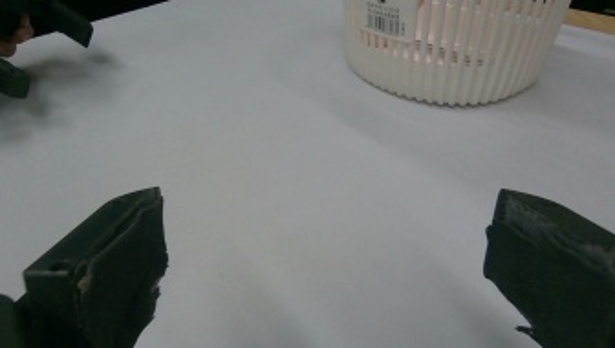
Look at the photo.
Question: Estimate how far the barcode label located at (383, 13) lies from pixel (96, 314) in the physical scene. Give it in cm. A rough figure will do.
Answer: 25

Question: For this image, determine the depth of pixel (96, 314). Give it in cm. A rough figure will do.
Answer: 6

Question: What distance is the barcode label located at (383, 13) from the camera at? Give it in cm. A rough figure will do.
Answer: 26

